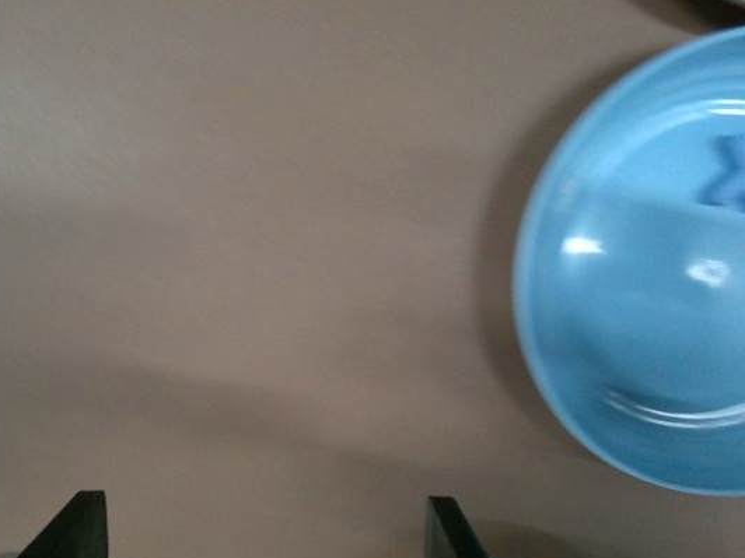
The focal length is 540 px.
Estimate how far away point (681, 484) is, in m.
0.244
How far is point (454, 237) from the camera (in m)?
0.254
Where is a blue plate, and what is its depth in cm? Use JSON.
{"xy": [630, 253], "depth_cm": 25.0}
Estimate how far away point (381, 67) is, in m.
0.244
